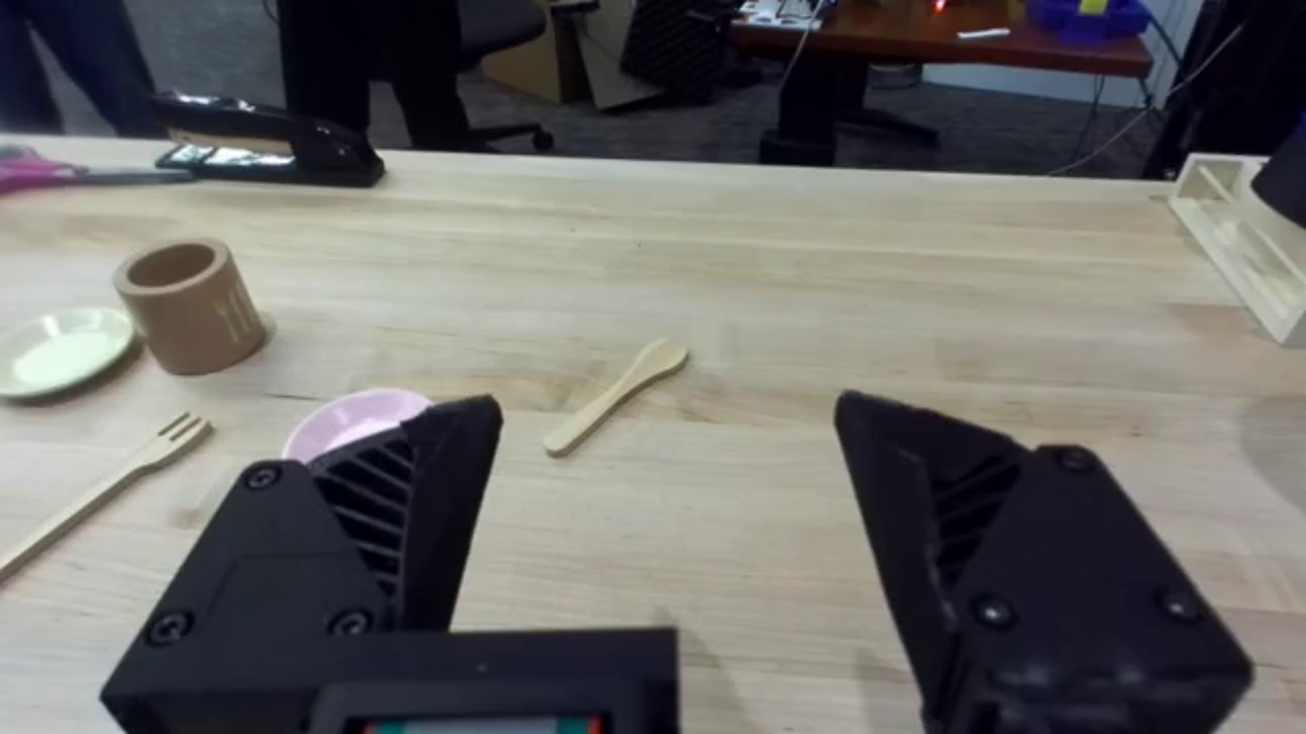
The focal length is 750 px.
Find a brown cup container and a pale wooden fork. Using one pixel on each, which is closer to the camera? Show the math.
Brown cup container: at (188, 306), depth ≈ 40.4 cm
Pale wooden fork: at (103, 492), depth ≈ 35.9 cm
Compare the depths: 35.9 < 40.4
Closer: pale wooden fork
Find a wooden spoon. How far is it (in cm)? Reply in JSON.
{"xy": [619, 394], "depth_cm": 41.0}
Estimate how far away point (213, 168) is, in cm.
61.1
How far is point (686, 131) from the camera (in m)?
2.81
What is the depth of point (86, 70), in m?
1.68
